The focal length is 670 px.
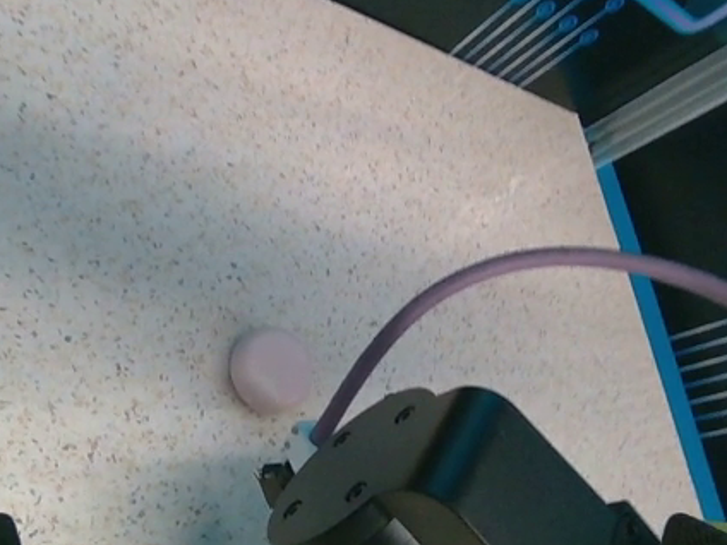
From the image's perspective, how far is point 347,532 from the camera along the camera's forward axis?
0.477 ft

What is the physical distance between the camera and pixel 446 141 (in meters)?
0.598

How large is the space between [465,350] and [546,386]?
3.84 inches

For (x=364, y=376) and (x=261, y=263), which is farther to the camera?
(x=261, y=263)

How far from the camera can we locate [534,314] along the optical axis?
0.586m

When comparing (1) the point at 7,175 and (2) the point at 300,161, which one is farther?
(2) the point at 300,161

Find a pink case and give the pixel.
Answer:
(273,367)

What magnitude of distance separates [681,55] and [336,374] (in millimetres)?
558

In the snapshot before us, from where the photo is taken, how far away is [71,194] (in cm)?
34.2

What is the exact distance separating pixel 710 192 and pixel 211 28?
57.7 cm

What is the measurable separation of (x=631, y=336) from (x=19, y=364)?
1.922 feet

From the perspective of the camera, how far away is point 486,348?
0.524 m

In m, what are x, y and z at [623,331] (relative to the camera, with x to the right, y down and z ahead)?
(0.262, 0.060, 0.682)

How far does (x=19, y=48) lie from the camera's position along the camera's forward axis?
355mm

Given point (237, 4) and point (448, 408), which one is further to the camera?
point (237, 4)

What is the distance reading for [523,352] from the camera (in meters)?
0.555

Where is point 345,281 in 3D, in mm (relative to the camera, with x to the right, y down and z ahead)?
(-12, 7, 450)

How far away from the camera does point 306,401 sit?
0.389m
